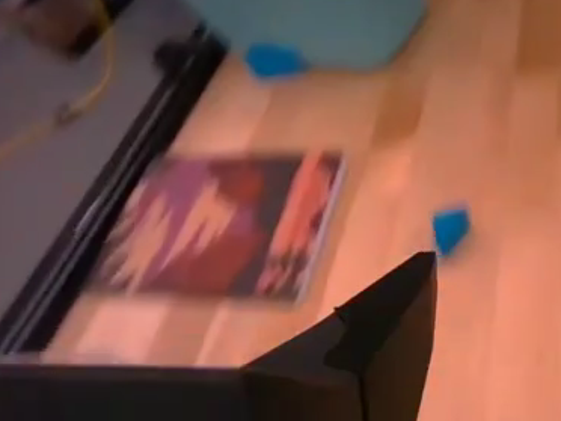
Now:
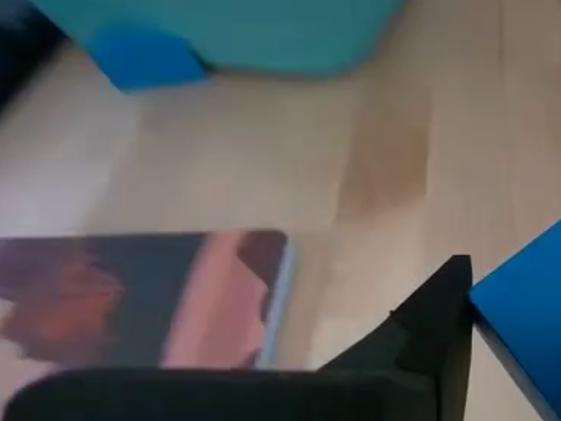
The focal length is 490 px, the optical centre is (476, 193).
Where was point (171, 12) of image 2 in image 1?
[288, 34]
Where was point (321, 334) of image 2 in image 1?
[357, 198]
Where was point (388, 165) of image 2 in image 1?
[400, 119]
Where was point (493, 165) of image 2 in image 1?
[456, 120]
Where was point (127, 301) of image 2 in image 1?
[269, 181]
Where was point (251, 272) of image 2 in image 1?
[326, 169]
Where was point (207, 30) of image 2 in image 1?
[307, 44]
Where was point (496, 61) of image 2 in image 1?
[472, 58]
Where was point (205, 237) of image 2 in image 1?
[304, 157]
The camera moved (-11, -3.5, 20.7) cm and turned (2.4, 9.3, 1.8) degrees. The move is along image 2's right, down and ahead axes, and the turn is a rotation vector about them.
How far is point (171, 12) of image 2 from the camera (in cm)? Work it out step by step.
In image 1: (288, 34)
Lens distortion: small
Without the rotation = (288, 34) rotated by (-2.4, -9.3, -1.8) degrees = (188, 52)
Disparity in y = 52 - 12 = 40 px
Pixels from centre = 52 - 193 = -141 px
Depth = (focal length * move down - pixels from centre * move ahead) / disparity = (490 * (-3.5) - (-141) * 20.7) / 40 = (-1715 - (-2918.7)) / 40 = 1203.7 / 40 = 30.1 cm
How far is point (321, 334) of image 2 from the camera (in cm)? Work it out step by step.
In image 1: (357, 198)
Lens distortion: small
Without the rotation = (357, 198) rotated by (-2.4, -9.3, -1.8) degrees = (269, 225)
Disparity in y = 225 - 334 = -109 px
Pixels from centre = 225 - 193 = 32 px
Depth = (focal length * move down - pixels from centre * move ahead) / disparity = (490 * (-3.5) - 32 * 20.7) / (-109) = (-1715 - 662.4) / (-109) = -2377.4 / (-109) = 21.8 cm
